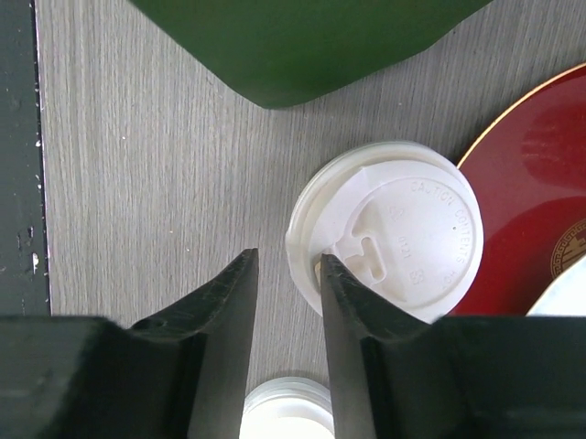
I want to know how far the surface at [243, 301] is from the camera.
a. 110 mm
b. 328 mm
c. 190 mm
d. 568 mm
a
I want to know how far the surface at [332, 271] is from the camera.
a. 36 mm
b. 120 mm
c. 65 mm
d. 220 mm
b
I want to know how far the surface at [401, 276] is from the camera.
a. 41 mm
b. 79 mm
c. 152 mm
c
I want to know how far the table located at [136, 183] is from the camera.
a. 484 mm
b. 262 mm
b
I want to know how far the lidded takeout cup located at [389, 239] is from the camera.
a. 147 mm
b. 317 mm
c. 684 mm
a
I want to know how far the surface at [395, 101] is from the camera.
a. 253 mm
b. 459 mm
a
